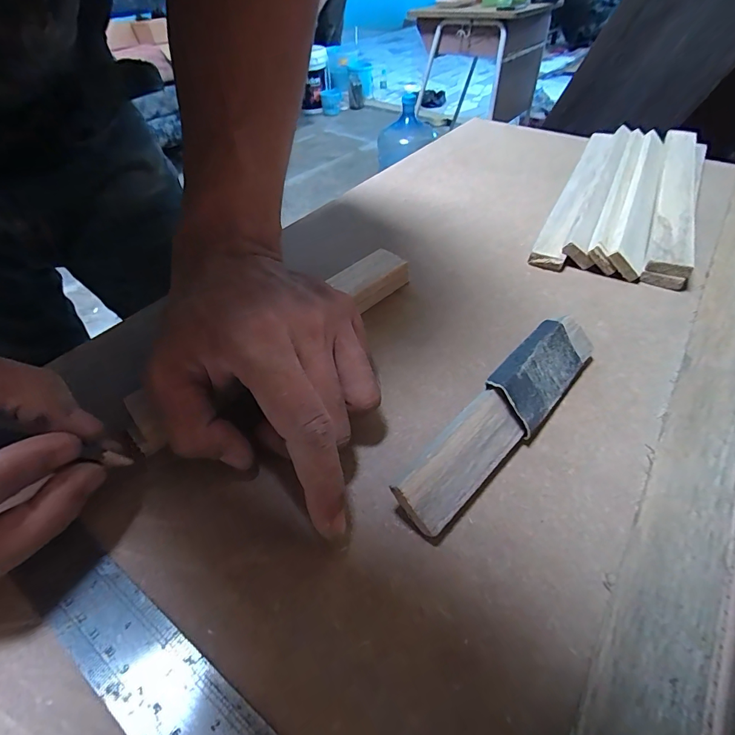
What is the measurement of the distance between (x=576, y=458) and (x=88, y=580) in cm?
22.5

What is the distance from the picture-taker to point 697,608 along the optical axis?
136 millimetres

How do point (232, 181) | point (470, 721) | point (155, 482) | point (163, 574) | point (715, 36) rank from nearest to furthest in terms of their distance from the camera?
point (470, 721), point (163, 574), point (155, 482), point (232, 181), point (715, 36)

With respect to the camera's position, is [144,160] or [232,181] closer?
[232,181]

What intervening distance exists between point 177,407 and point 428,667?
0.145 meters

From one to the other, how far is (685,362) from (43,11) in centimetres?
44.7

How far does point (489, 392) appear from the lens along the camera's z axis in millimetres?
198

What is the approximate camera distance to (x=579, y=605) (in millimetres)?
153

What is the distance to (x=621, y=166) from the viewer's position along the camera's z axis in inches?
15.26

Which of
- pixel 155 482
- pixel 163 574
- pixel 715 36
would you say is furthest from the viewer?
pixel 715 36

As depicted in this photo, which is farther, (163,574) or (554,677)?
(163,574)

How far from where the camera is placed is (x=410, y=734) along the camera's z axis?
0.432 feet

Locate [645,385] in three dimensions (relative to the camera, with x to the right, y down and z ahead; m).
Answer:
(0.157, 0.010, 0.225)

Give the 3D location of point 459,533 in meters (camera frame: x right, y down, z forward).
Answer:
(0.040, 0.073, 0.174)

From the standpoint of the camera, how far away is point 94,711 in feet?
0.450

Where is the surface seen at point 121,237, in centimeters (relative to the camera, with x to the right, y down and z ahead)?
(-29.7, -15.8, 48.0)

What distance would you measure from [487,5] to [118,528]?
2.306 meters

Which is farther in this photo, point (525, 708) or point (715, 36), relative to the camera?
point (715, 36)

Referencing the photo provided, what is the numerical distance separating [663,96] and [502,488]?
622mm

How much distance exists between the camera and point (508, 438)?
19.4 cm

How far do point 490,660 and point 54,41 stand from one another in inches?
17.29

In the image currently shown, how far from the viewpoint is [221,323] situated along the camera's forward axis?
0.166 metres

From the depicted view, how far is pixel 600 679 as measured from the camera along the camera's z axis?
0.423 ft
